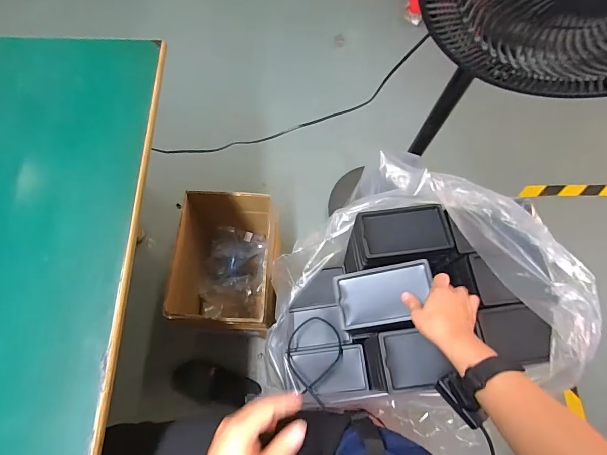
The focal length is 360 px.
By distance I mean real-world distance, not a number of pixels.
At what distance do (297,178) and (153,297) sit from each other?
0.611 metres

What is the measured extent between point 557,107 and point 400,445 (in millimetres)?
1743

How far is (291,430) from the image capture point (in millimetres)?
363

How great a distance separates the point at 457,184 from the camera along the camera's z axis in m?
0.699

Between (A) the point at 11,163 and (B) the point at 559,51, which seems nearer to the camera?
(B) the point at 559,51

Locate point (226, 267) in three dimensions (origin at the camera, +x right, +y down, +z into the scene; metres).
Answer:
(-0.234, 0.123, 1.105)

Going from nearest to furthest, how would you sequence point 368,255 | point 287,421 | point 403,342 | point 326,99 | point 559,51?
point 287,421 < point 559,51 < point 403,342 < point 368,255 < point 326,99

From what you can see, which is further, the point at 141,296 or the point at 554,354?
the point at 141,296

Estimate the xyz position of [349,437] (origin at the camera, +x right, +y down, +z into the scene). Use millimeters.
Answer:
(60, 272, 470)

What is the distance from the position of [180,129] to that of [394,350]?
137.0cm

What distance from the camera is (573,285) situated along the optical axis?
0.574 metres

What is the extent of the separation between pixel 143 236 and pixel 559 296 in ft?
3.544

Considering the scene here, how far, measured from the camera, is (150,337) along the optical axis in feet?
3.461

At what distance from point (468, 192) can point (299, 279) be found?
374mm

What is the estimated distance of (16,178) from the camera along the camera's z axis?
0.459 metres

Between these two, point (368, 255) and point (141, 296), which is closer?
point (368, 255)

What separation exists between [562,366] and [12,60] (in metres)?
0.929

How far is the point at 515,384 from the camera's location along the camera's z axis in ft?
1.337

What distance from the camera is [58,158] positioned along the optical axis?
0.472 m

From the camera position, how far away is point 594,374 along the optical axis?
1446 millimetres

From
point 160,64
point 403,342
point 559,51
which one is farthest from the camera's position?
point 403,342

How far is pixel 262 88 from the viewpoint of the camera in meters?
1.625

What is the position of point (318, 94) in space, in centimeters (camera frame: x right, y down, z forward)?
(6.7, -58.4, 159.1)
